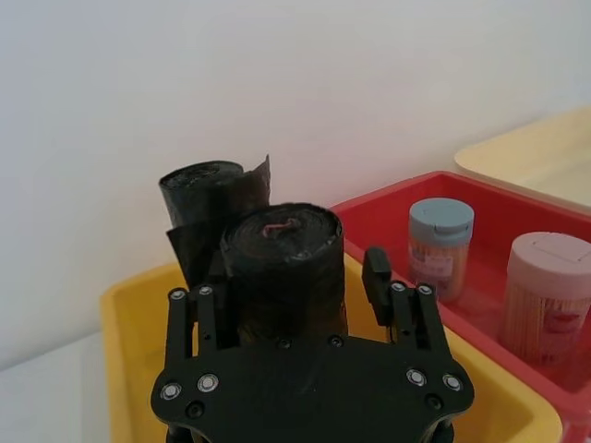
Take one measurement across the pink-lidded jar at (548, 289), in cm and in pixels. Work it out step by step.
Physical size ≈ 9.0 cm
Endpoints: (541, 363), (554, 233)
Apparent size = √((554 - 541)² + (363 - 233)²) = 131 px
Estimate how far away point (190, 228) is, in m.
0.19
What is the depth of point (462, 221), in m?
0.28
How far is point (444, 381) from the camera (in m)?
0.10
